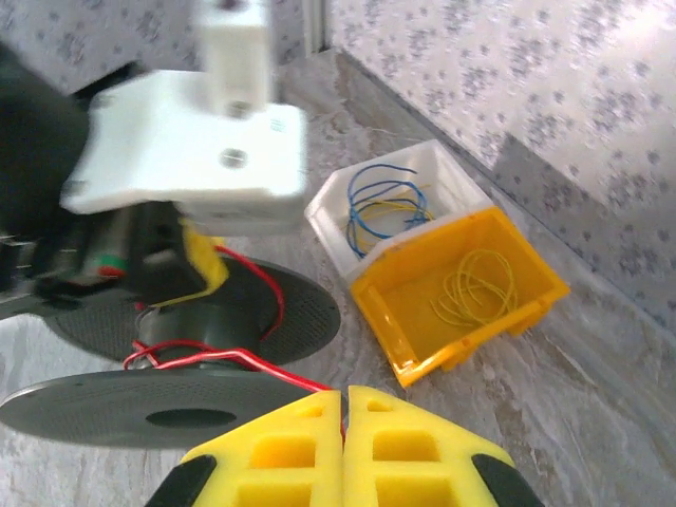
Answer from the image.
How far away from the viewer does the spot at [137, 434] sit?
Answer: 27.5 cm or so.
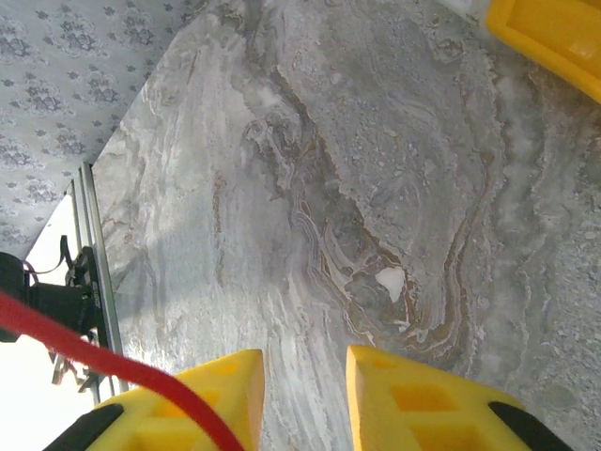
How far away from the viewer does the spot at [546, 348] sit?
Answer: 17.0 cm or so.
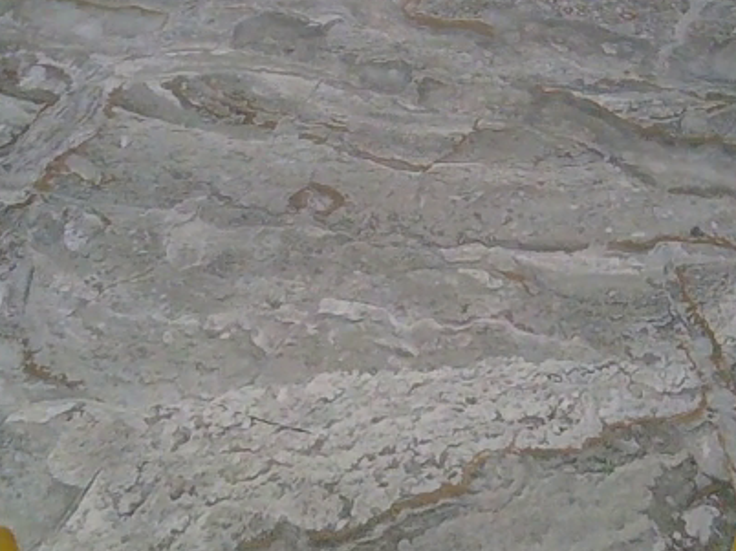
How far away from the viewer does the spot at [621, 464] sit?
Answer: 15.3 cm or so.
